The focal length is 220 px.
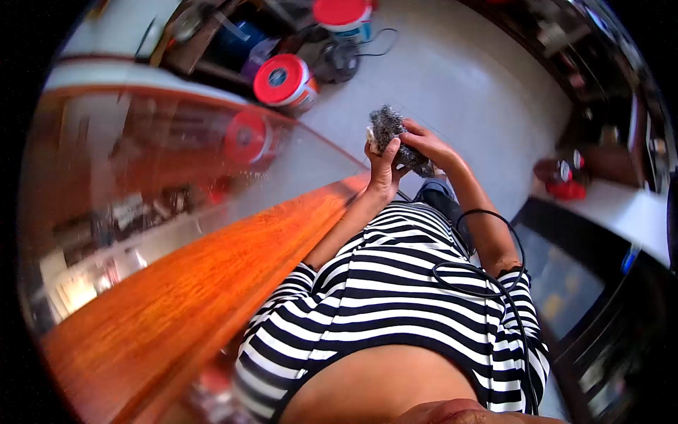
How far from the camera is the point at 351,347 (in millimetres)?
171

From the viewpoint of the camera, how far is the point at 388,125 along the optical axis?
0.367 metres

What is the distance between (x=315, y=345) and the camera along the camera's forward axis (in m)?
0.179

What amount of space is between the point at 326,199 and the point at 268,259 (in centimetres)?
23.5

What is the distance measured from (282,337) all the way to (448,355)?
158mm

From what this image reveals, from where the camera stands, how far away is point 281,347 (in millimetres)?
178

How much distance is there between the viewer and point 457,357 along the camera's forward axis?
14.4 centimetres

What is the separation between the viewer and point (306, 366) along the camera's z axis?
0.528 ft

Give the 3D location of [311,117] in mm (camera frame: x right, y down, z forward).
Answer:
(-303, -769, 1472)

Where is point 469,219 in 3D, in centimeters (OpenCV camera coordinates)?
(22.9, -0.4, 38.2)

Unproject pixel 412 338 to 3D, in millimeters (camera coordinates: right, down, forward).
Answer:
(51, 100, 161)

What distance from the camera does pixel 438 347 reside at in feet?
0.497

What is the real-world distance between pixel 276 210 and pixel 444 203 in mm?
437

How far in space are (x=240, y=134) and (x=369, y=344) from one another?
1322mm

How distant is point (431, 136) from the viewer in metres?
0.363

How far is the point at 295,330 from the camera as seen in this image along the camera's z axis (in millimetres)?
196

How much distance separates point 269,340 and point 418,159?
38.1cm

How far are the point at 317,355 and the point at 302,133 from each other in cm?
137.3
